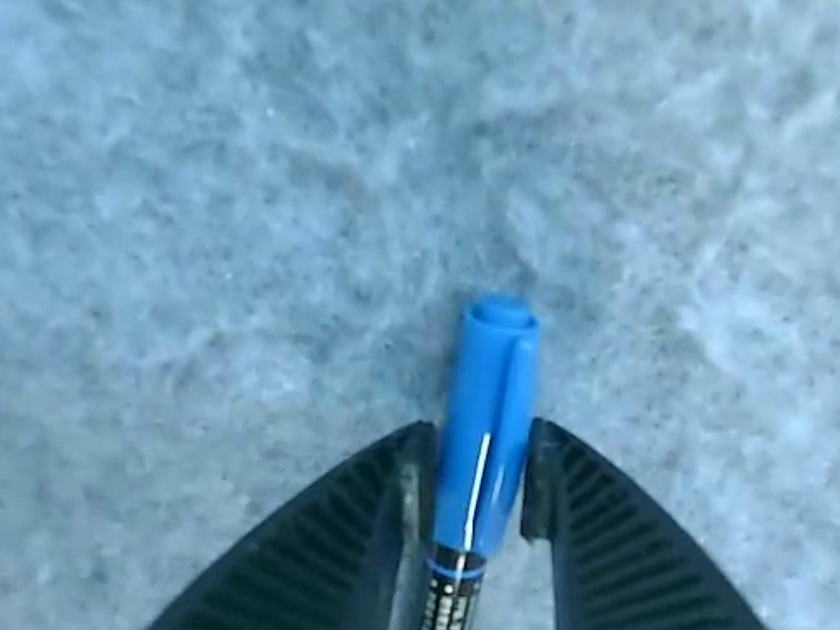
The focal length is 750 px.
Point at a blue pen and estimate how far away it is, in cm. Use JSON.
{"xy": [485, 398], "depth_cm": 11.4}
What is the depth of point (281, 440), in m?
0.128
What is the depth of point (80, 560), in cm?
13.6
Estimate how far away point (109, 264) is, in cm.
11.8
